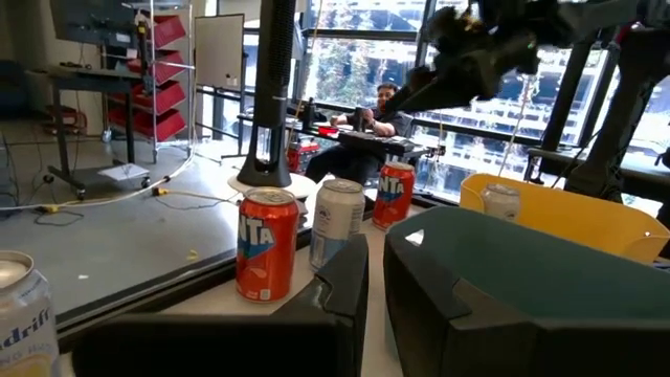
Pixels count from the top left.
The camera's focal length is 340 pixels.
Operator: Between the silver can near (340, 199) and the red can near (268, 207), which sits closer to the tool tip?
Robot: Nearer: the red can
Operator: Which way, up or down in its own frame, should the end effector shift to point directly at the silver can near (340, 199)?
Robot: Down
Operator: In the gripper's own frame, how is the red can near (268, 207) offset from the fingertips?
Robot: 3.3 inches left, then 3.3 inches down, then 9.2 inches forward
